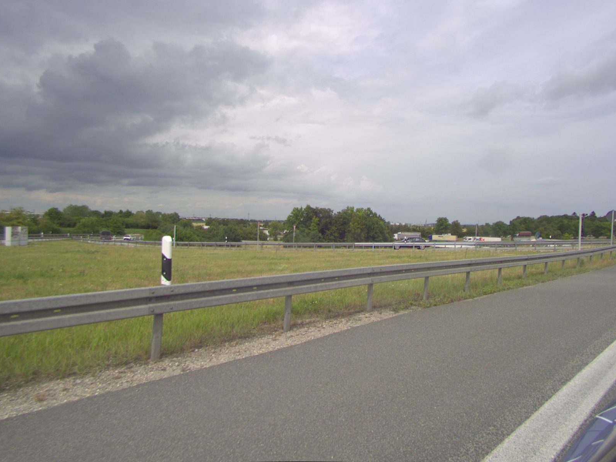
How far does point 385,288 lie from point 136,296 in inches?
228

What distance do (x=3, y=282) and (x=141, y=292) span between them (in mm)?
4173

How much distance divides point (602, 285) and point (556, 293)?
2705mm

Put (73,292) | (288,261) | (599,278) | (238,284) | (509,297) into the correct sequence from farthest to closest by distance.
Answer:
1. (288,261)
2. (599,278)
3. (238,284)
4. (73,292)
5. (509,297)

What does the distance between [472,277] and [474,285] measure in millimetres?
2046

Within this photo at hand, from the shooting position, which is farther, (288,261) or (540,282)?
(288,261)

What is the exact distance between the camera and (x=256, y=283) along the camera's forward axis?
10.8 metres

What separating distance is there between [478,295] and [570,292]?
266 cm

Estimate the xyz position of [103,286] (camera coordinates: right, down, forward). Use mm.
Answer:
(-5391, 1397, 9970)

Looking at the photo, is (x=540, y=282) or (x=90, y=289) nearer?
(x=90, y=289)

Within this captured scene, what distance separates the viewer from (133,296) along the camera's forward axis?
868cm

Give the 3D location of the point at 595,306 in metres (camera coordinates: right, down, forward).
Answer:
(5.62, 1.42, 7.59)

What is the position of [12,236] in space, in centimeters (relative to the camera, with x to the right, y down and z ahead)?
(-2975, 53, 3783)

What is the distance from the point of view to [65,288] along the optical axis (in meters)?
9.76

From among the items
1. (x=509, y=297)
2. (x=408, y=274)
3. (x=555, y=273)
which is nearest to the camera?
(x=408, y=274)

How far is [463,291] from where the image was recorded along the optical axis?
8573 millimetres

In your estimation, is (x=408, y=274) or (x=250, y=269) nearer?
(x=408, y=274)

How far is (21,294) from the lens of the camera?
8824 mm

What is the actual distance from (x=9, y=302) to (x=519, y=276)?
45.2 ft

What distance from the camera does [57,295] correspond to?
27.7 ft

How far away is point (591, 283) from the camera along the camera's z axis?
1115 centimetres

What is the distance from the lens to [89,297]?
8391 millimetres

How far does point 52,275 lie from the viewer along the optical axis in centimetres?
1155
